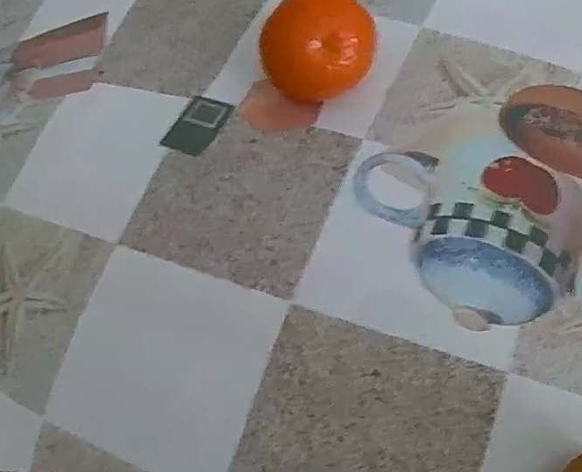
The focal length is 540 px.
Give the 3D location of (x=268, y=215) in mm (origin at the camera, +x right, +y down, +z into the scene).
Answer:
(-7, -7, 176)

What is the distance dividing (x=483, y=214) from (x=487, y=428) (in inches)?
2.68

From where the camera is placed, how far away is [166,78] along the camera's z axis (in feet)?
0.698

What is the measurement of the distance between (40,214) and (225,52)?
0.095 m

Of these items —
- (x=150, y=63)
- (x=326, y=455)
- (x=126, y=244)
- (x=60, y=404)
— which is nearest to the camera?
(x=326, y=455)

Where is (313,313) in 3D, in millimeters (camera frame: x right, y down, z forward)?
(7, 23, 159)

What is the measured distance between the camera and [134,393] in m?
0.157

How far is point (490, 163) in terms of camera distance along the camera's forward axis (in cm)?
17.3

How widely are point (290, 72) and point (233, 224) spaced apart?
2.08 inches

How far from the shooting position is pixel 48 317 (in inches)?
6.88

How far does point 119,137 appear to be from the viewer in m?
0.203

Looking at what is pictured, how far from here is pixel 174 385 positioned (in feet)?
0.512

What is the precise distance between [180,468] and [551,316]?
12.0 centimetres

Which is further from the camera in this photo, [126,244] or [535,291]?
[126,244]

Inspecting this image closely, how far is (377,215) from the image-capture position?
170 mm

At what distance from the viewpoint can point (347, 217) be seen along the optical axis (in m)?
0.171

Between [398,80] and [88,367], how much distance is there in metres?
0.146

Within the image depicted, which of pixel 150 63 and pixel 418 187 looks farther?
pixel 150 63

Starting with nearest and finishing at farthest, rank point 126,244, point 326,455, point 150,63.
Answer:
point 326,455 < point 126,244 < point 150,63

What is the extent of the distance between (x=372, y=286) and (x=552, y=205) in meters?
0.066

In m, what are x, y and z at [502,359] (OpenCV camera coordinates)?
(0.060, 0.035, 0.143)

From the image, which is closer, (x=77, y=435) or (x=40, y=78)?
(x=77, y=435)

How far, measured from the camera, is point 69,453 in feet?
0.500
